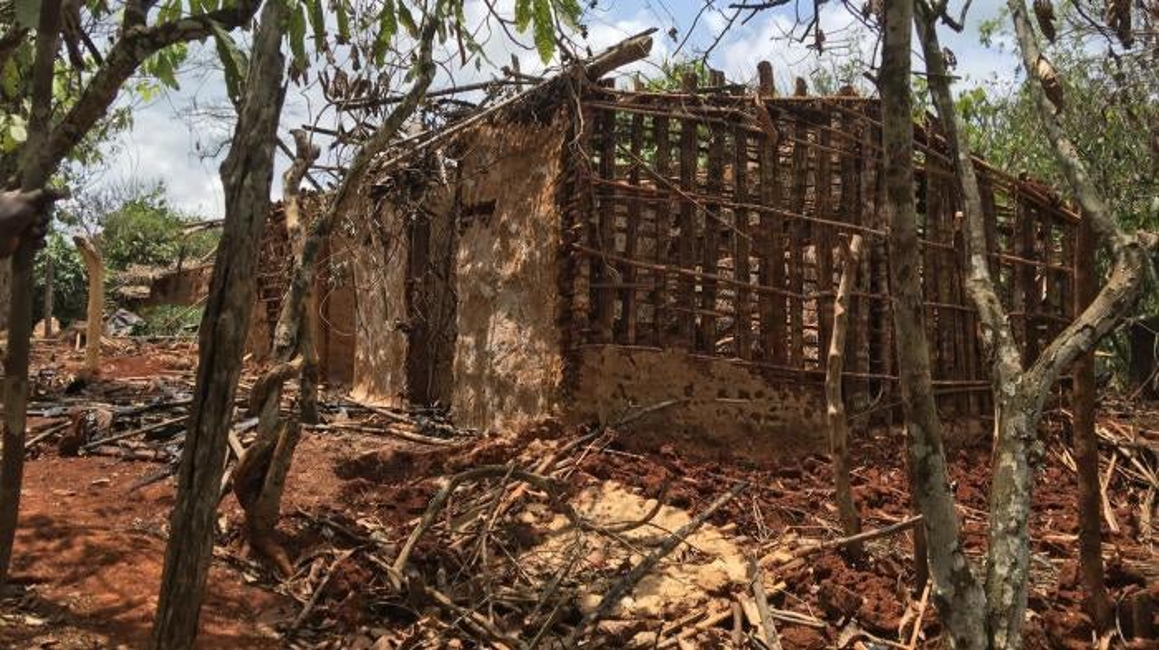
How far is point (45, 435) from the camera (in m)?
6.53
